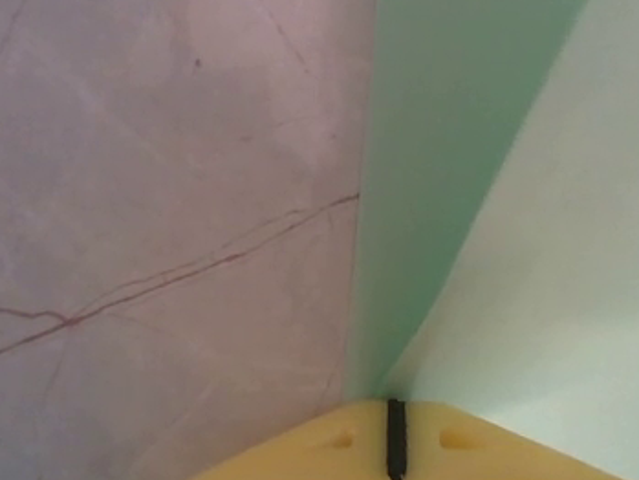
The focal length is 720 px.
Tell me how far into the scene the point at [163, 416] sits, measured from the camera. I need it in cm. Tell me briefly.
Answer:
Looks like 8.3 centimeters.
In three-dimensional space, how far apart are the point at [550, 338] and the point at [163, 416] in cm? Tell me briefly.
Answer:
Approximately 5.2 centimeters.
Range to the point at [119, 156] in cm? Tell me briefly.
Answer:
6.9 centimeters from the camera.
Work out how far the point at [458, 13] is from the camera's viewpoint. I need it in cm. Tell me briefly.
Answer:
It's roughly 7.4 centimeters from the lens.
